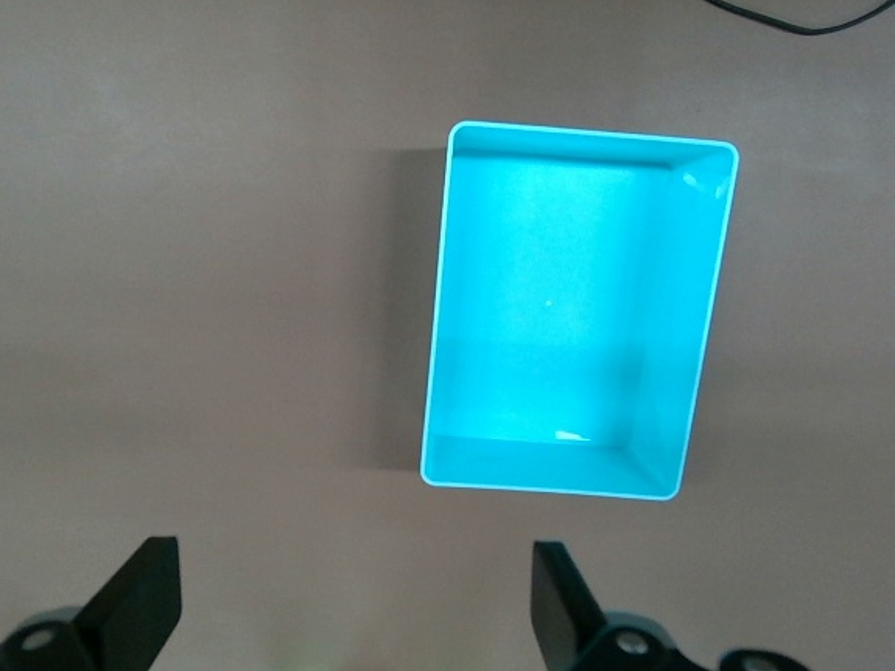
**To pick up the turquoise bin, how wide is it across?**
25.3 centimeters.

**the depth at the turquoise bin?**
60.5 centimeters.

